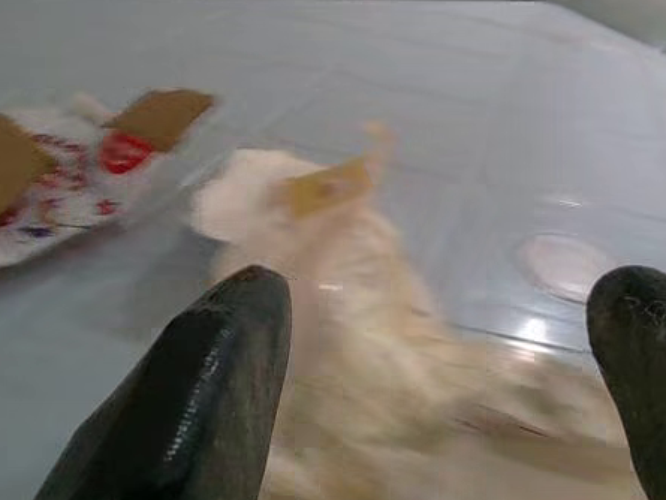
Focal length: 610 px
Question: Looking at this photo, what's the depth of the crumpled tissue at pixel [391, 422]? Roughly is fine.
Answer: 5 in

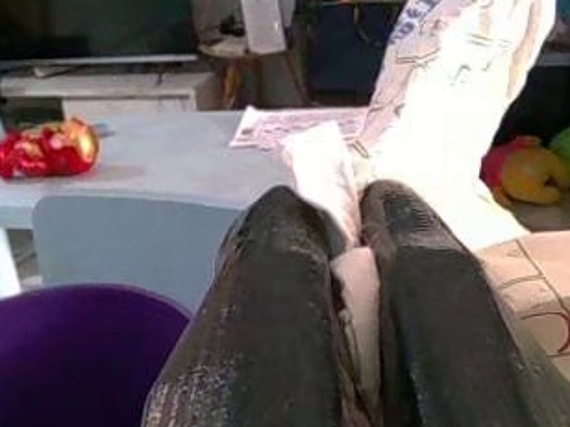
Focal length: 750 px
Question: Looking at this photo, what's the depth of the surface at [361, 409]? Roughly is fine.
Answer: 3 in

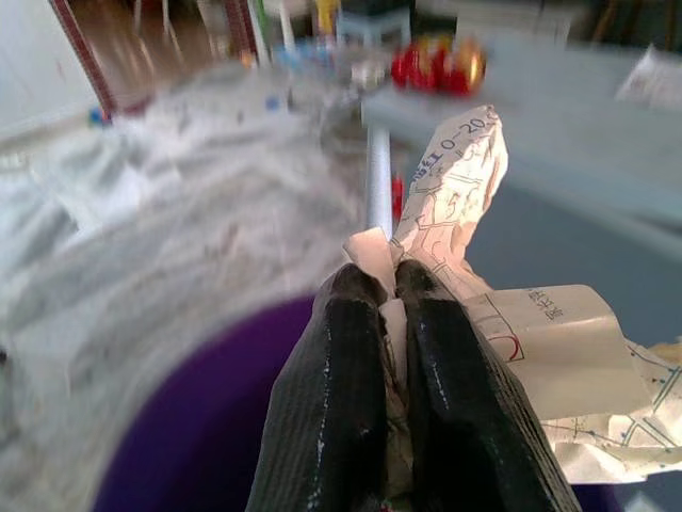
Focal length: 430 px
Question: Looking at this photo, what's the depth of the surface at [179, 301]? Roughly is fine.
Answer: 45 in

